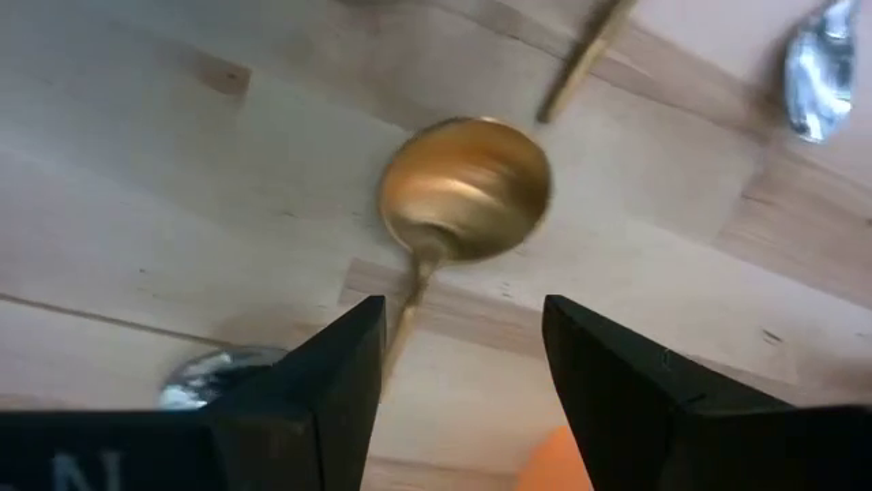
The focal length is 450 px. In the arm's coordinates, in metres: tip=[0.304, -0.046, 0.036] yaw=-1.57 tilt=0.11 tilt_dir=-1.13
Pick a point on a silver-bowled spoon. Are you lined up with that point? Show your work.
Silver-bowled spoon: at (819, 66)
Going straight down, the gripper lands at: (452, 259)
Error right in the image ~ 0.124 m
Error up in the image ~ 0.062 m
Image right, in the arm's axes = (cos(yaw), sin(yaw)) = (cos(-1.57), sin(-1.57)) = (0.001, -1.000)
Image up, in the arm's axes = (-sin(yaw), cos(yaw)) = (1.000, 0.001)
Move = error right * image right + error up * image up = 0.124 * (0.001, -1.000) + 0.062 * (1.000, 0.001) = (0.062, -0.124) m
Goal = tip + move = (0.304, -0.046) + (0.062, -0.124) = (0.366, -0.170) m
Distance to move = sqrt(0.062**2 + (-0.124)**2) = 0.139 m
Lined up (within 0.02 m)? 0.139 >= 0.02, so no
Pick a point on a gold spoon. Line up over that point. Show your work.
Gold spoon: at (468, 176)
Going straight down, the gripper lands at: (452, 259)
Error right in the image ~ 0.004 m
Error up in the image ~ 0.027 m
Image right, in the arm's axes = (cos(yaw), sin(yaw)) = (cos(-1.57), sin(-1.57)) = (0.001, -1.000)
Image up, in the arm's axes = (-sin(yaw), cos(yaw)) = (1.000, 0.001)
Move = error right * image right + error up * image up = 0.004 * (0.001, -1.000) + 0.027 * (1.000, 0.001) = (0.027, -0.004) m
Goal = tip + move = (0.304, -0.046) + (0.027, -0.004) = (0.331, -0.050) m
Distance to move = sqrt(0.027**2 + (-0.004)**2) = 0.027 m
Lined up before moving (within 0.02 m)? 0.027 >= 0.02, so no
